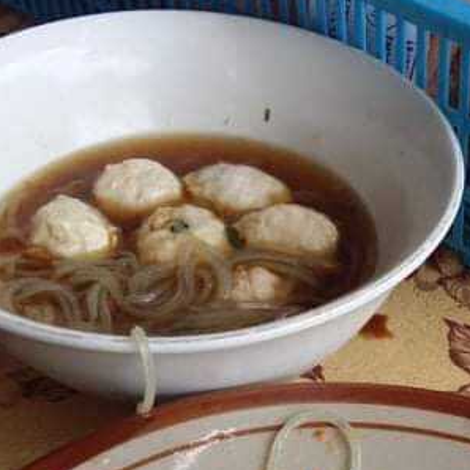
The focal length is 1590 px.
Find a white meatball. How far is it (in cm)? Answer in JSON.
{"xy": [235, 188], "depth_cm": 47.1}
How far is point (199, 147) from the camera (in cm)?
49.0
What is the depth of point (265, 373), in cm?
42.0
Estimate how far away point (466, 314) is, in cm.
49.0
